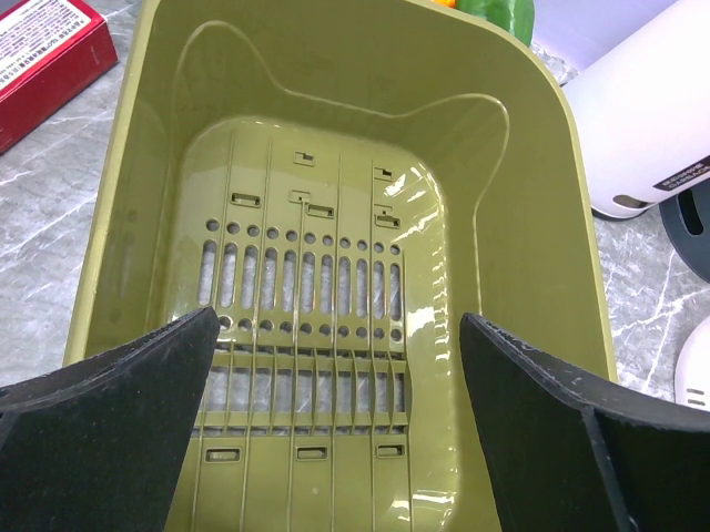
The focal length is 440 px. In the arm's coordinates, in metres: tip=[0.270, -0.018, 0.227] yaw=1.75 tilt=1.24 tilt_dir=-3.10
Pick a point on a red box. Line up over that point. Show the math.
Red box: pixel (56, 41)
Spot straight below the gripper: (250, 370)
Gap right in the image ≈ -0.167 m
Gap up in the image ≈ 0.225 m
Image right, in the arm's axes = (cos(yaw), sin(yaw)) = (cos(1.75), sin(1.75)) = (-0.178, 0.984)
Image up, in the arm's axes = (-sin(yaw), cos(yaw)) = (-0.984, -0.178)
Move = gap right × image right + gap up × image up = -0.167 × (-0.178, 0.984) + 0.225 × (-0.984, -0.178) = (-0.192, -0.204) m
Goal = tip + move = (0.270, -0.018) + (-0.192, -0.204) = (0.078, -0.222) m
Distance to move = √((-0.192)² + (-0.204)²) = 0.280 m
Lined up before moving (within 0.02 m)? 0.280 ≥ 0.02, so no
